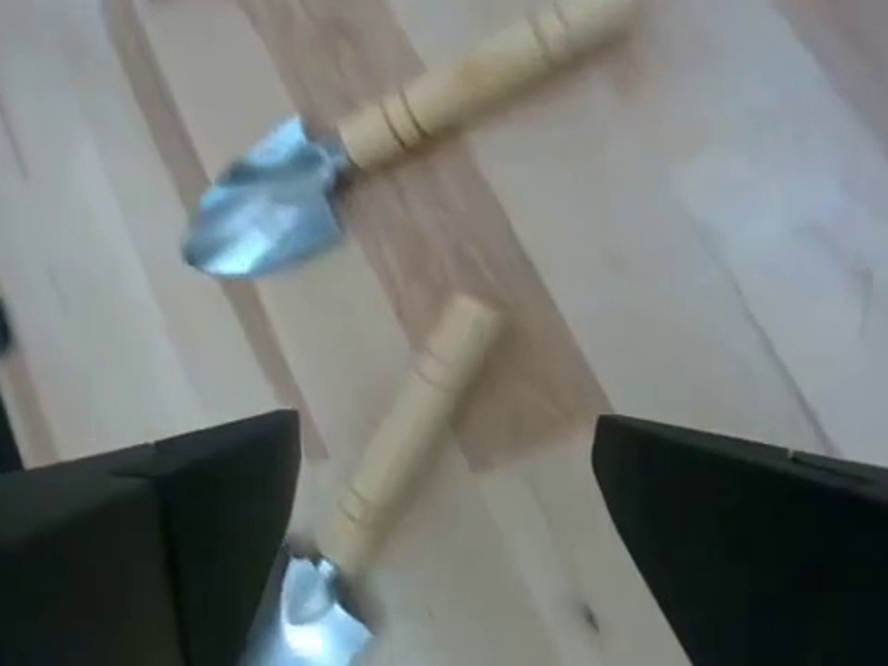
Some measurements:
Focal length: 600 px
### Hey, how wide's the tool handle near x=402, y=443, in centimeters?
approximately 2 cm

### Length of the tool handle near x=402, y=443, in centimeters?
approximately 9 cm

